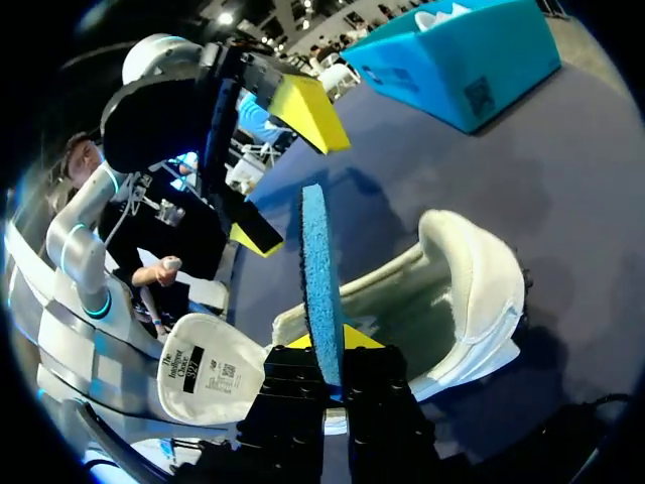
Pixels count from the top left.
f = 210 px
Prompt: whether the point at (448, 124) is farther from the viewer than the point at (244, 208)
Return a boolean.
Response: True

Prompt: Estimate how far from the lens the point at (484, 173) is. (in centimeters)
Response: 17.2 centimeters

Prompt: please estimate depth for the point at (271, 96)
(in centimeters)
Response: 7.5 centimeters

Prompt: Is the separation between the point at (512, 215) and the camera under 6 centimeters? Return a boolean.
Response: False

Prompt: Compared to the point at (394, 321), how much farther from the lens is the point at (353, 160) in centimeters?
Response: 18.8 centimeters

